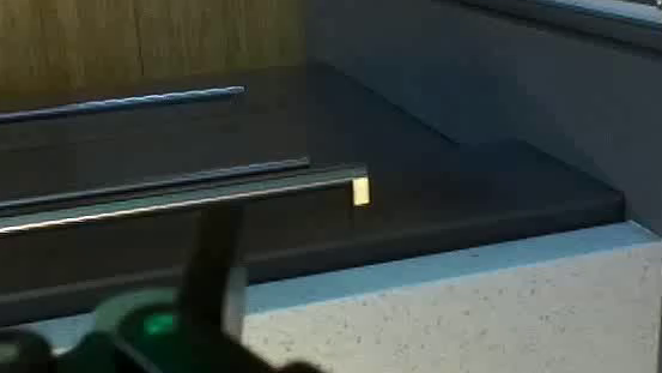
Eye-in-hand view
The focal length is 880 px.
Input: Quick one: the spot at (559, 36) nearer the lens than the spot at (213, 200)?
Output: nope
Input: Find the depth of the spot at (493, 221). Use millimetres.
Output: 561 mm
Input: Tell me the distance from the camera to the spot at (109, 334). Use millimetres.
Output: 115 mm
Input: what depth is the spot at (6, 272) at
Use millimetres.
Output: 515 mm
